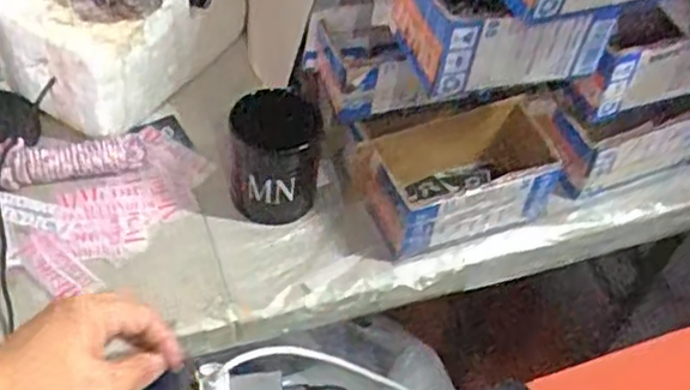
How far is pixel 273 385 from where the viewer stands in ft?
2.473

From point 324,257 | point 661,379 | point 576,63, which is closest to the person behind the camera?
point 661,379

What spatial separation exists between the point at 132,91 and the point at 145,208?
0.114m

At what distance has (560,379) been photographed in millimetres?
507

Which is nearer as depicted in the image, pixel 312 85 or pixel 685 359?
pixel 685 359

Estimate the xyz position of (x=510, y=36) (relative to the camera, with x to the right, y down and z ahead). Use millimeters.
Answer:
(121, -115, 594)

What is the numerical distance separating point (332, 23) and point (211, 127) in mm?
253

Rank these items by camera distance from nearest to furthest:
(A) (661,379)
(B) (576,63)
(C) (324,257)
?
(A) (661,379) → (B) (576,63) → (C) (324,257)

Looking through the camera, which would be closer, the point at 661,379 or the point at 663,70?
the point at 661,379

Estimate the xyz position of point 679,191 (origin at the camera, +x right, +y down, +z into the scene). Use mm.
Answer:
(332, -4, 810)

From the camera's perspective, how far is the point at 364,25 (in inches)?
28.35

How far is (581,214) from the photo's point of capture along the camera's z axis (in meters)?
0.796

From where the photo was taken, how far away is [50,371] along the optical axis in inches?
17.77

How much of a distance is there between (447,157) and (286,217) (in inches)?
6.53

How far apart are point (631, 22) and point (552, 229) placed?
22.0 cm

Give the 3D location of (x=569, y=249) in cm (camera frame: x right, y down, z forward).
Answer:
(21.7, 5.2, 78.7)

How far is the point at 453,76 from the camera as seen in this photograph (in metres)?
0.617

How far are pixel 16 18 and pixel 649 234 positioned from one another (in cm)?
63.4

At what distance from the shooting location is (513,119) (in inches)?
30.79

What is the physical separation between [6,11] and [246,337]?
37.3 cm

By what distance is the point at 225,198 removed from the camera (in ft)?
2.489

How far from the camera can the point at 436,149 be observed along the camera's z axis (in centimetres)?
77.7

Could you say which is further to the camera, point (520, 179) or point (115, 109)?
point (115, 109)
